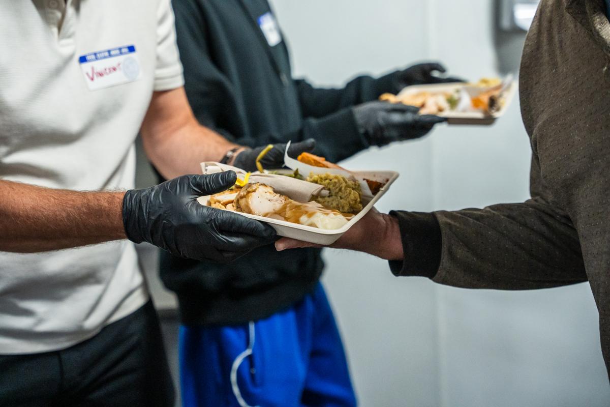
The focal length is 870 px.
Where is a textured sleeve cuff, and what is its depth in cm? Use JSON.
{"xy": [418, 244], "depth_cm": 118.2}
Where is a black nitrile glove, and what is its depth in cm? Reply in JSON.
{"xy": [192, 220], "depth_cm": 102.9}
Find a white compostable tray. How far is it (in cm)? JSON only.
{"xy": [324, 233], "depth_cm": 99.0}
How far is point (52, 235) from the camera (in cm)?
111.3
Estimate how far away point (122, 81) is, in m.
1.287
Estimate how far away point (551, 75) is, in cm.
109.9
